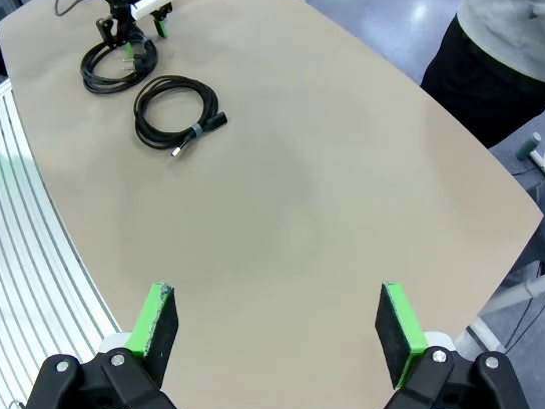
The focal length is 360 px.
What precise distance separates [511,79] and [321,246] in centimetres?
52.5

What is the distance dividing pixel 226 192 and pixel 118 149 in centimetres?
18.8

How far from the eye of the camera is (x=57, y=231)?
612 millimetres

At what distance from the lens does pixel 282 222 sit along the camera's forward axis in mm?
470

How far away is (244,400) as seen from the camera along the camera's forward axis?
37.7 cm

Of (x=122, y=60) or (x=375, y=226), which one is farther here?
(x=122, y=60)

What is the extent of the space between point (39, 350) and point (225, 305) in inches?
15.52

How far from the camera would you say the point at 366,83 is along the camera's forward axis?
576mm

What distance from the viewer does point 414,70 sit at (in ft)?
6.04

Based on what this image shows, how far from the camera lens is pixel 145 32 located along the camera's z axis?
0.63 meters

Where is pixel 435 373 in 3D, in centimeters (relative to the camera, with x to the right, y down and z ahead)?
(4.5, 4.6, 8.5)

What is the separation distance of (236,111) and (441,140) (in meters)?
0.33

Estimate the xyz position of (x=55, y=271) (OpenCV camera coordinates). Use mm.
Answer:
(-399, 123, 579)

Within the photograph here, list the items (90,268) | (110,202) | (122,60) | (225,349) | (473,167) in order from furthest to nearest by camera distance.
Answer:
(122,60), (473,167), (110,202), (90,268), (225,349)

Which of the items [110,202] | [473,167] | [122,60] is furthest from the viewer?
[122,60]

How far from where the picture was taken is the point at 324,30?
634mm

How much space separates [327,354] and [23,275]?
0.57 metres

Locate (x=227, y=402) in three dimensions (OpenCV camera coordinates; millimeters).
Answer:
(-50, 229, 375)

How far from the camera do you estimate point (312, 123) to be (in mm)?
537

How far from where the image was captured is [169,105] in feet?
1.80

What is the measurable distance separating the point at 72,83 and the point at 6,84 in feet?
1.48

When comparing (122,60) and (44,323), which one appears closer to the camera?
(44,323)

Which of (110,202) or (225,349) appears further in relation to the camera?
(110,202)
